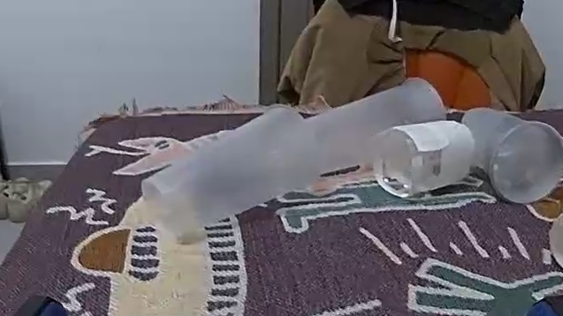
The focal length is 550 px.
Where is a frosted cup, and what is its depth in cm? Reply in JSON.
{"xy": [522, 154], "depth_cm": 50.5}
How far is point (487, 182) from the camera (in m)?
0.564
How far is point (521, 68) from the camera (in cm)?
117.3
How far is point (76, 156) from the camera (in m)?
0.593
